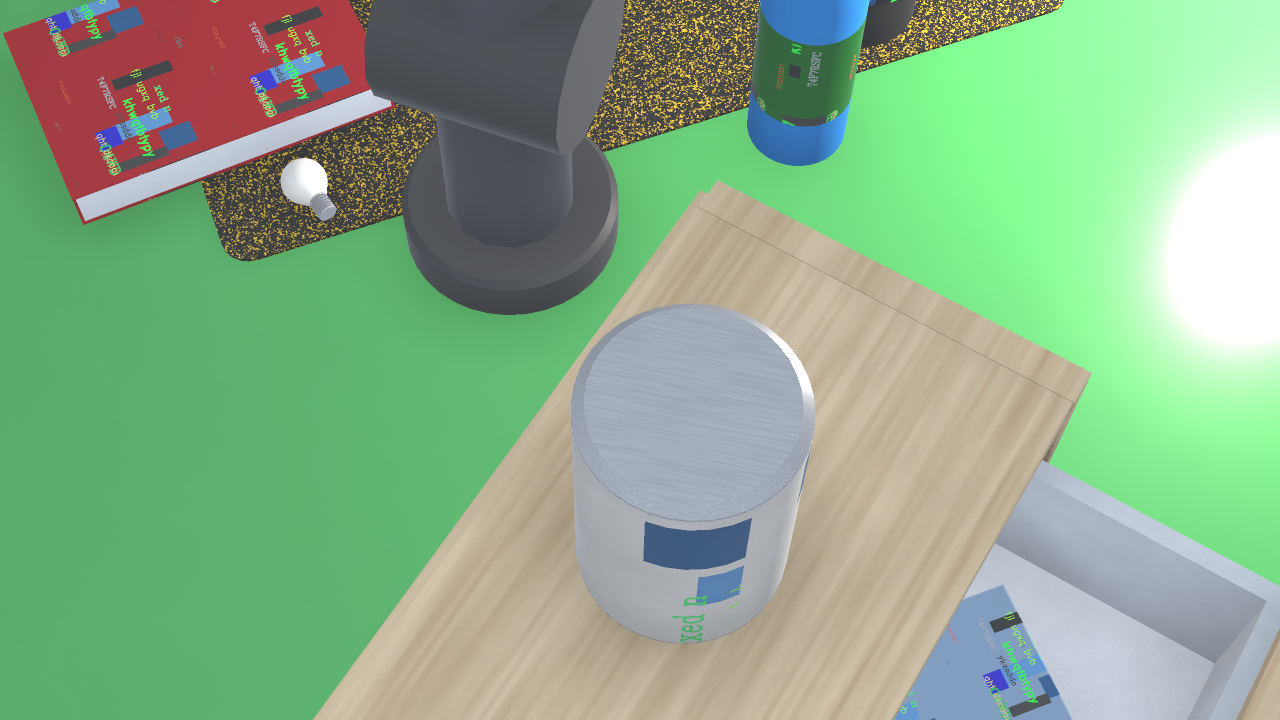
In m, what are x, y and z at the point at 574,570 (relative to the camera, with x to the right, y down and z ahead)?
(-0.023, 0.073, 0.648)

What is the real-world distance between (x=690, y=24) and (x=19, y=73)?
0.410 meters

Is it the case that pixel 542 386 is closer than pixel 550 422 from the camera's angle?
No

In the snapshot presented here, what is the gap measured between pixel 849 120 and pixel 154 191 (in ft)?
1.382

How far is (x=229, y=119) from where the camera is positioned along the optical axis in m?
1.100

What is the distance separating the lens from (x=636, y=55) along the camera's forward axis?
1161 millimetres

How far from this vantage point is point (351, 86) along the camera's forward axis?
3.651 ft

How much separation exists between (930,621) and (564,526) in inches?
5.19

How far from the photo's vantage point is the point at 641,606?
609 mm

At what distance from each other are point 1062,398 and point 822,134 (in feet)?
1.449

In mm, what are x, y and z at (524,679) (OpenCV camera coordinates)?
(-39, 108, 629)

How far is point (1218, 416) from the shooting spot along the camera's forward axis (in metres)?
1.046

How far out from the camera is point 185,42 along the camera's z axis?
1127 millimetres

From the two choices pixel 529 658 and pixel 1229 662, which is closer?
pixel 529 658

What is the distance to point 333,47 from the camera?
3.697ft

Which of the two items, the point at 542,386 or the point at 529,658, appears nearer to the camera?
the point at 529,658

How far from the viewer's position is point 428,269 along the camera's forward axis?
1.058 metres
